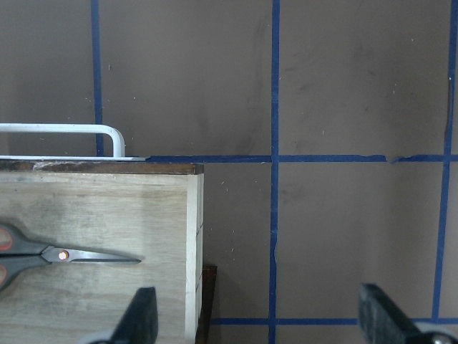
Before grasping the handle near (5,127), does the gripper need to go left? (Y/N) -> Y
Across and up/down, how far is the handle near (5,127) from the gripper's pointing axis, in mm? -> Left: 229 millimetres and up: 85 millimetres.
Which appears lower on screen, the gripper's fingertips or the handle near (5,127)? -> The gripper's fingertips.
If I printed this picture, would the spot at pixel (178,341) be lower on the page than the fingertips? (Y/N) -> Y.
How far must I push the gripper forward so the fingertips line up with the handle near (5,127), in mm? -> Approximately 164 millimetres.
